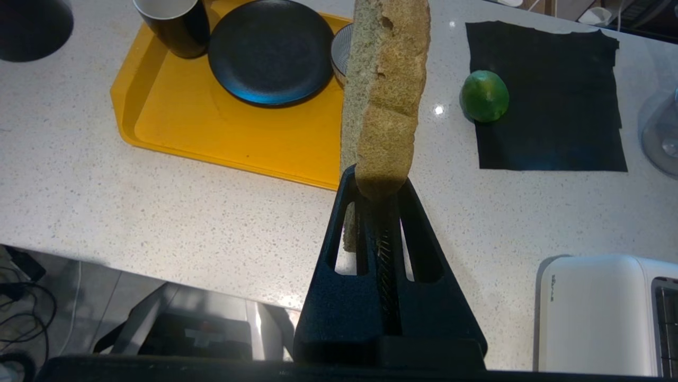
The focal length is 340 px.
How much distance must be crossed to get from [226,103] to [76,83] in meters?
0.236

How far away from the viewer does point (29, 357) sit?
113.2cm

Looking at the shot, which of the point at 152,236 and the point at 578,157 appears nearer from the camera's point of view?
the point at 152,236

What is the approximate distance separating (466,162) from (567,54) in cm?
30.1

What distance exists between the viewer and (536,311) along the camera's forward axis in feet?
1.559

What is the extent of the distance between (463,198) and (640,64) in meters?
0.442

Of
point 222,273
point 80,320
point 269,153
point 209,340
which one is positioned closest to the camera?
point 222,273

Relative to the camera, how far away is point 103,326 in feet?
3.897

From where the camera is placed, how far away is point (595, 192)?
53.6cm

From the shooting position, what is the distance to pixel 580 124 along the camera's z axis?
1.869 ft

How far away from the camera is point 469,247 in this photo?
19.50 inches

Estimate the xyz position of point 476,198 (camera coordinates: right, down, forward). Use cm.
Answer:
(20.4, 0.9, 51.8)

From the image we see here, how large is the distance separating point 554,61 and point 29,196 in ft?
2.813

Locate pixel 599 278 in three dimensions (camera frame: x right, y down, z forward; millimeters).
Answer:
(279, 93, 368)

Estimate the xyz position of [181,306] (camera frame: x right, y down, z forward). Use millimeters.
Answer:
(-482, 342, 1024)

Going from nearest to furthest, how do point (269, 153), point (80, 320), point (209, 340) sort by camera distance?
point (269, 153) → point (209, 340) → point (80, 320)

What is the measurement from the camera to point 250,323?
0.989 metres

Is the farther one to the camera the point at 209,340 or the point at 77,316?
the point at 77,316

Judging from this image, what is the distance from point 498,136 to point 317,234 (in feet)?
1.083

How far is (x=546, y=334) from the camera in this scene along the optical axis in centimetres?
43.4

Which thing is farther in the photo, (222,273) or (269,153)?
(269,153)

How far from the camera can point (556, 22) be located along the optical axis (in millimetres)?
631

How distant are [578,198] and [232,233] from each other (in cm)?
52.7
